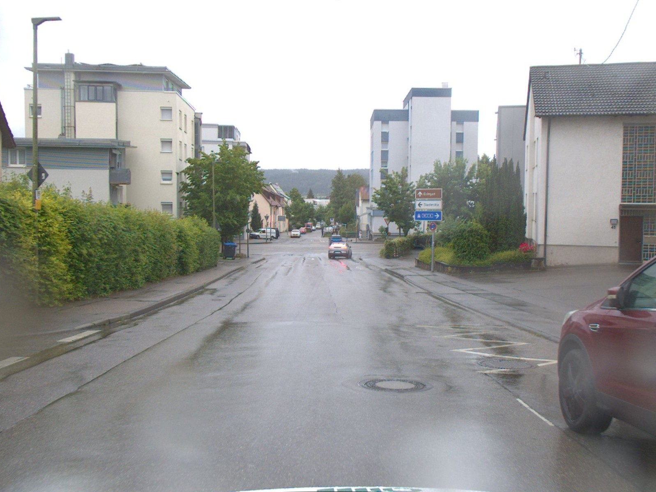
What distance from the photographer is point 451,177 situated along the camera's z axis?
74180mm

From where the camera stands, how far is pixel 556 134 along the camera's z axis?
31.1 meters

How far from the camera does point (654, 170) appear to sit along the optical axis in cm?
3026

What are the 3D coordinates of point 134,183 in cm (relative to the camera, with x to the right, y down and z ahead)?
(-1740, -535, 5958)

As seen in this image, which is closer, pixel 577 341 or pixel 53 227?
pixel 577 341

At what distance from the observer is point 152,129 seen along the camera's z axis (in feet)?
195

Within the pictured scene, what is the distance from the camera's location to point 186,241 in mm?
29671

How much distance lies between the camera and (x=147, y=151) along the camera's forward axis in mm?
59473

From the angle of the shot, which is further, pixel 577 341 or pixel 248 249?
pixel 248 249

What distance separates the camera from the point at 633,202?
1203 inches

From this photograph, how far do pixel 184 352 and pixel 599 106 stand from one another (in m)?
26.8

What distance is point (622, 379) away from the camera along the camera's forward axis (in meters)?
4.91

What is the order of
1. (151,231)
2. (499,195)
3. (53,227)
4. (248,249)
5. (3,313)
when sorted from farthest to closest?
1. (248,249)
2. (499,195)
3. (151,231)
4. (53,227)
5. (3,313)

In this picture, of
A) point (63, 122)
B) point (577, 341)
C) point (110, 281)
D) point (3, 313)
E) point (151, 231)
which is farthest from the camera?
point (63, 122)

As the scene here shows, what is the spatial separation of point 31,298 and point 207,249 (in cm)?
2001

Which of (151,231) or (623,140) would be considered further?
(623,140)

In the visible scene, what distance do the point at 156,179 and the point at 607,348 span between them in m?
57.6

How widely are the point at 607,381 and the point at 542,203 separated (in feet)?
90.4

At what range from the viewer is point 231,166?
59529 millimetres

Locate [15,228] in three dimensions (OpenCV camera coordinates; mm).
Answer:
(-6482, -344, 13790)

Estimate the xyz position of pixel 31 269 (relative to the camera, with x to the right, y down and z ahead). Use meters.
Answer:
(-6.26, 0.47, 14.03)

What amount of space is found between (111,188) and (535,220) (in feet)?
115

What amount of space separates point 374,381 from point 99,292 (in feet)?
41.8
